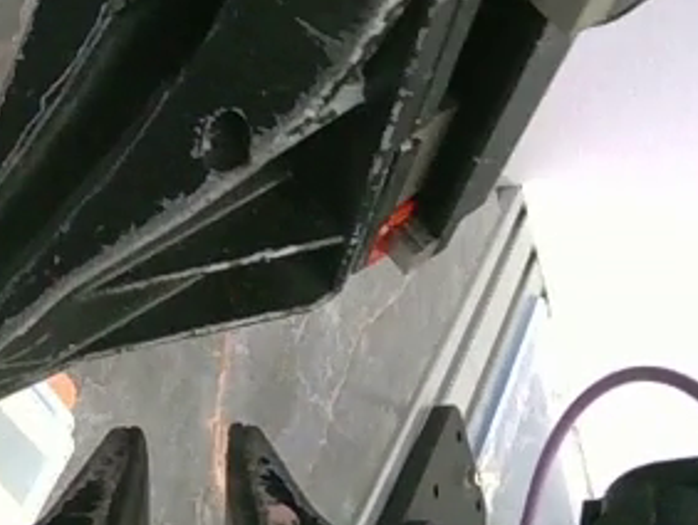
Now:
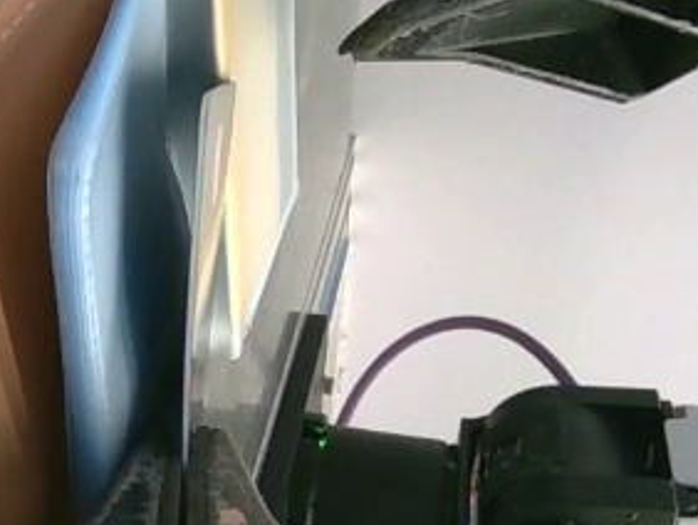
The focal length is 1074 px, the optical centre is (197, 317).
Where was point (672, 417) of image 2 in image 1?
out of view
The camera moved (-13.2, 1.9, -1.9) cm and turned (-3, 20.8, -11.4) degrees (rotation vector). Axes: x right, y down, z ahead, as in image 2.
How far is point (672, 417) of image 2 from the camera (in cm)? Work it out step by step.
Match in image 1: out of view, so can't triangulate
Estimated depth: about 40.2 cm
